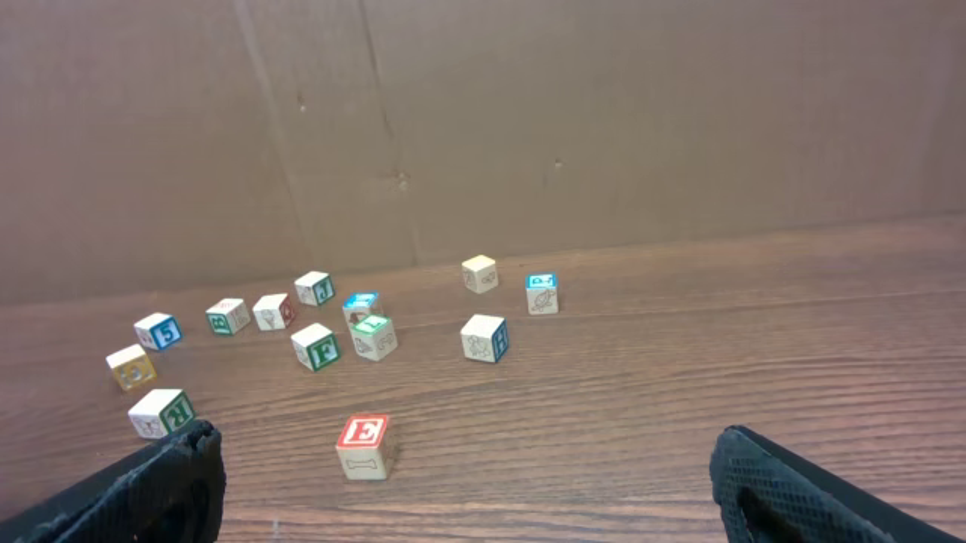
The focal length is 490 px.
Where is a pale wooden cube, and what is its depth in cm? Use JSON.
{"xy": [367, 439], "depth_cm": 32.8}
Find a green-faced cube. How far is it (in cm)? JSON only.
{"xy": [313, 340], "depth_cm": 45.6}
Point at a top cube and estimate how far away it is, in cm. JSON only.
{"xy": [480, 279], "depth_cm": 54.8}
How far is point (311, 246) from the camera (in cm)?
65.6
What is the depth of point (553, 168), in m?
0.577
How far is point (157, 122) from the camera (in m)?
0.604
